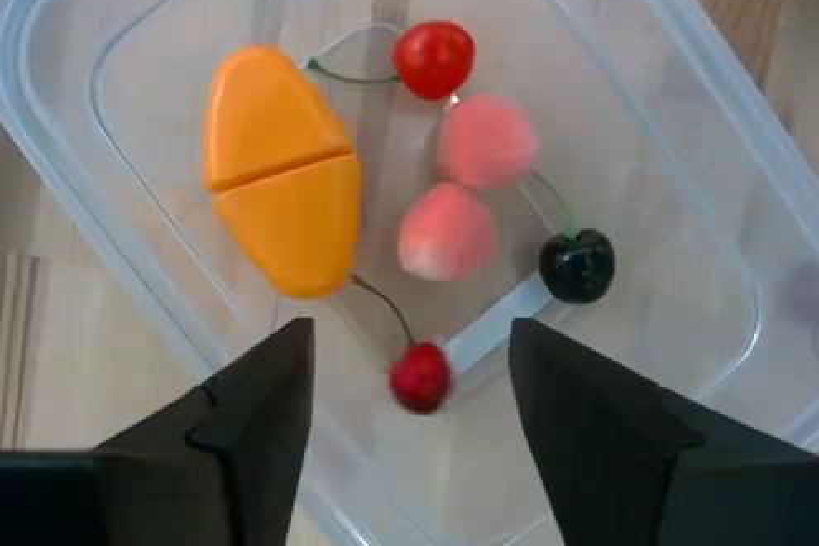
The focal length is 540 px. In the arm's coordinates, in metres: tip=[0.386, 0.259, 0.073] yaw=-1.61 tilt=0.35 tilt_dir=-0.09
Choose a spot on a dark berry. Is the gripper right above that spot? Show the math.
Dark berry: at (573, 265)
Spot straight below the gripper: (399, 306)
Error right in the image ~ 0.054 m
Error up in the image ~ 0.015 m
Image right, in the arm's axes = (cos(yaw), sin(yaw)) = (cos(-1.61), sin(-1.61)) = (-0.039, -0.999)
Image up, in the arm's axes = (-sin(yaw), cos(yaw)) = (0.999, -0.039)
Move = error right * image right + error up * image up = 0.054 * (-0.039, -0.999) + 0.015 * (0.999, -0.039) = (0.013, -0.055) m
Target = tip + move = (0.386, 0.259) + (0.013, -0.055) = (0.399, 0.204) m
Distance to move = sqrt(0.013**2 + (-0.055)**2) = 0.057 m
Lined up (within 0.02 m)? 0.057 >= 0.02, so no
